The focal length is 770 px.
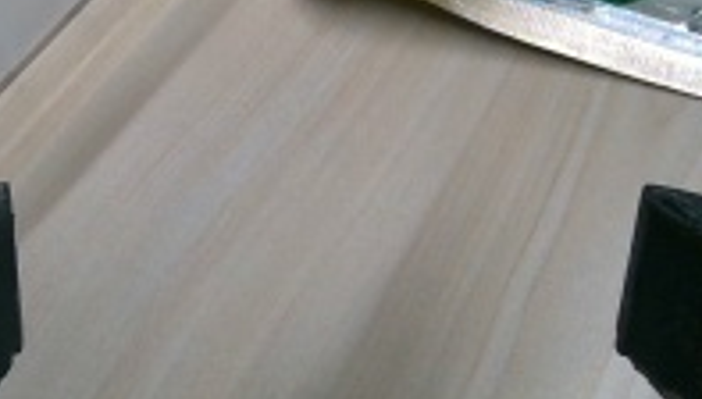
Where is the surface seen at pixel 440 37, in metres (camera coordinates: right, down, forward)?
(0.022, -0.040, 0.196)

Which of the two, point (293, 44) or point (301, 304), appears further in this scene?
point (293, 44)

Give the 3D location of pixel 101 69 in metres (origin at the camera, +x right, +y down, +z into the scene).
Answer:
(-0.060, -0.031, 0.178)

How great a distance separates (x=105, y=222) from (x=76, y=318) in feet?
0.071

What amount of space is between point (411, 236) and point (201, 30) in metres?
0.072

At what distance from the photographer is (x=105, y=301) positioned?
0.505ft

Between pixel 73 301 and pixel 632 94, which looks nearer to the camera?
pixel 73 301

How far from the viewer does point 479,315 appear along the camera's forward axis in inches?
6.47

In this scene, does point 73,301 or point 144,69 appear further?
point 144,69

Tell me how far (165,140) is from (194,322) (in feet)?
0.143

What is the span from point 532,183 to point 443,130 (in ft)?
0.076

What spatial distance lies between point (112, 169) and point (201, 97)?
2.7 cm

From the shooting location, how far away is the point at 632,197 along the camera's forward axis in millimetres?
182

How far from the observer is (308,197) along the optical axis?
0.561 ft

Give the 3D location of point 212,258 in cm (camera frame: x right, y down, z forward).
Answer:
(-3.0, 1.2, 16.1)

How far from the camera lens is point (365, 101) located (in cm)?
18.4

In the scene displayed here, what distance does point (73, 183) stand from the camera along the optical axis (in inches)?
6.47

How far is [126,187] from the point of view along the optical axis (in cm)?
16.6

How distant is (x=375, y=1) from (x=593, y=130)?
0.061 metres

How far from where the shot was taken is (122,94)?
0.176 meters

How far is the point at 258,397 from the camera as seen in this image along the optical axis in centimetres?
15.0
